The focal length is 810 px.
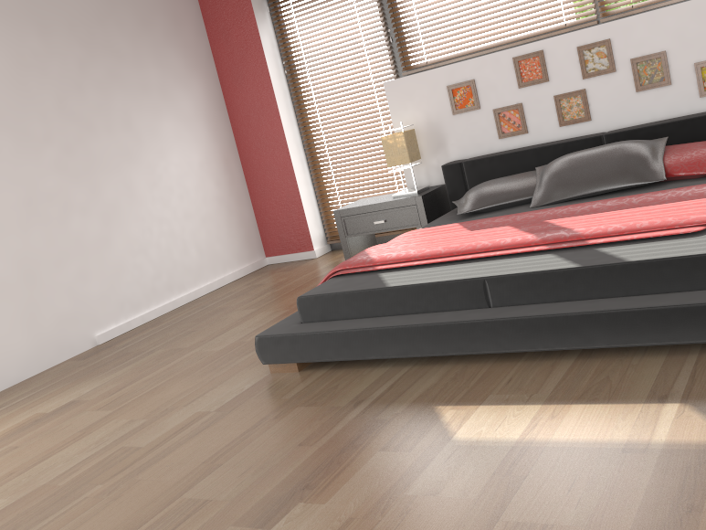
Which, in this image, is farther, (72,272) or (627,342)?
(72,272)

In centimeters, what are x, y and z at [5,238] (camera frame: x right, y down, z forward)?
(-204, -15, 473)

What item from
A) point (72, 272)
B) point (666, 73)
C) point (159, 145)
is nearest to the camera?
point (666, 73)

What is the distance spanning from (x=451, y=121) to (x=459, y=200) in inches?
31.2

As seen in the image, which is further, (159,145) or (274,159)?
(274,159)

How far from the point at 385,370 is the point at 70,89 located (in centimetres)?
317

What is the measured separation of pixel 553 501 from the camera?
2.03m

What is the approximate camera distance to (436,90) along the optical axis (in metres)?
5.50

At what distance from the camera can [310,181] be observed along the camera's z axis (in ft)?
21.5

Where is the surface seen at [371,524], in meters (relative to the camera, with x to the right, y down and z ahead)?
(0.05, 0.68, 2.13)

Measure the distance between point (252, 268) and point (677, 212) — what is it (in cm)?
396

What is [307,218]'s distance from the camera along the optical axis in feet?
21.2

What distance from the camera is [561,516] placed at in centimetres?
195

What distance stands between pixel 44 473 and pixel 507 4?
13.3 feet

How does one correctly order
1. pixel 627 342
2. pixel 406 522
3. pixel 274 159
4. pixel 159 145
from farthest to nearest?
pixel 274 159 > pixel 159 145 > pixel 627 342 > pixel 406 522

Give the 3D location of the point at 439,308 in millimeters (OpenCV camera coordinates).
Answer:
(352, 176, 3303)

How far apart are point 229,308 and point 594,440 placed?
11.2 feet

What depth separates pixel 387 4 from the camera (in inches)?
230

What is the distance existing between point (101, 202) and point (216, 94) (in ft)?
5.14

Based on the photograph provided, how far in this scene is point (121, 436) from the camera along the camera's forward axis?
332cm

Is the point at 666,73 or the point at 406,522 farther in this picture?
the point at 666,73

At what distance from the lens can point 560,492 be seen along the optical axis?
206 cm

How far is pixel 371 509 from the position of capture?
2213mm
